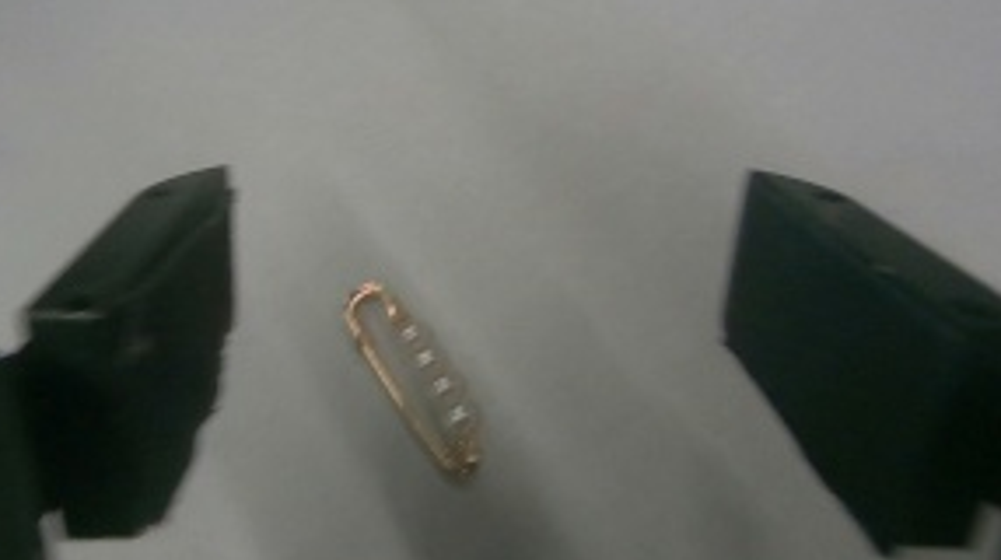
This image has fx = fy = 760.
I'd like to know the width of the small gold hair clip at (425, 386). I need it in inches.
0.5 in.

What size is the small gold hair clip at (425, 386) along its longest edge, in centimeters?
3.9 cm.

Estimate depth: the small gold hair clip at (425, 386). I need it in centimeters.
13.3 cm.

